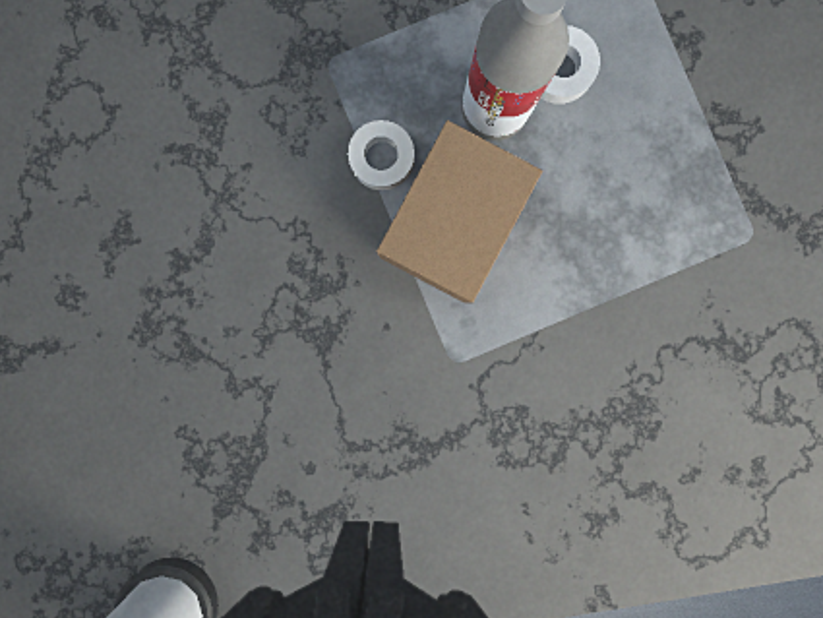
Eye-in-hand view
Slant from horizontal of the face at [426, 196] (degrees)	0°
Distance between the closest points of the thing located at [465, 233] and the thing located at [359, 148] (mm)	13 millimetres
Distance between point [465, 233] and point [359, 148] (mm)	138 millimetres
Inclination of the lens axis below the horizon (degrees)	90°
